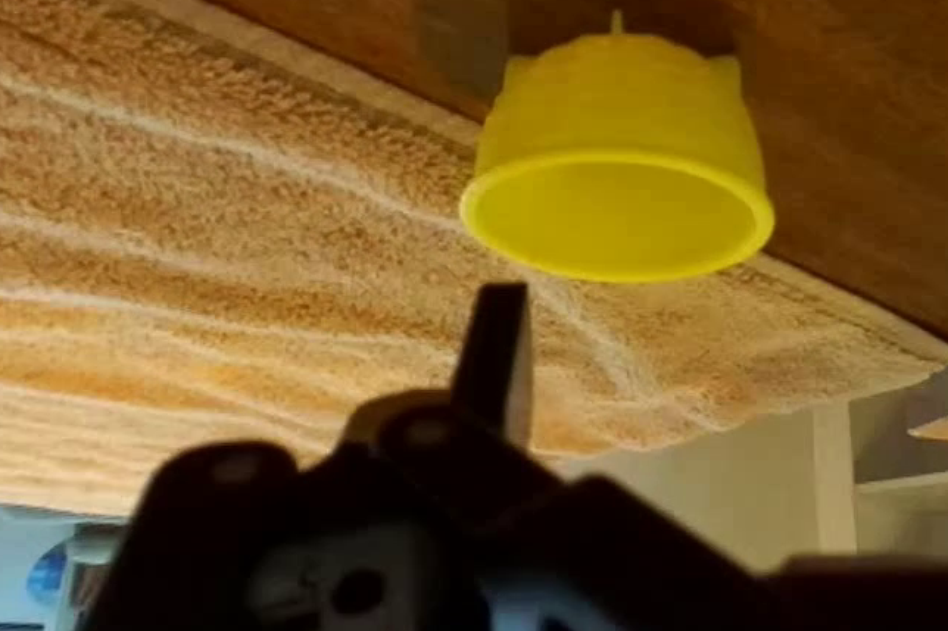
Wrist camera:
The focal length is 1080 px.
> Which direction must the yellow cup be moved, horizontally, to be centred in the photograph?
1. right
2. left
2
> In the picture, would the orange towel at pixel (68, 241) be moved right or left to get to the yellow cup?
1. right
2. left
1
> With an aperture of 91 mm, is the gripper wide enough for the yellow cup?
1. No
2. Yes
2
